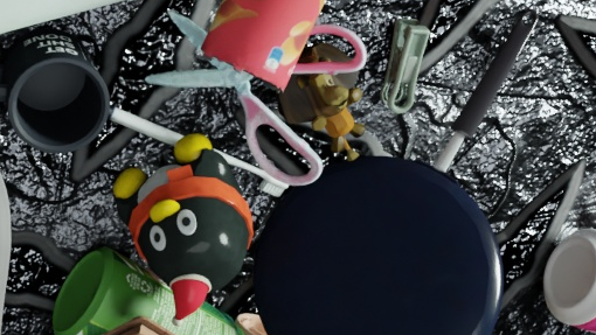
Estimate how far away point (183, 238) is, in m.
0.779
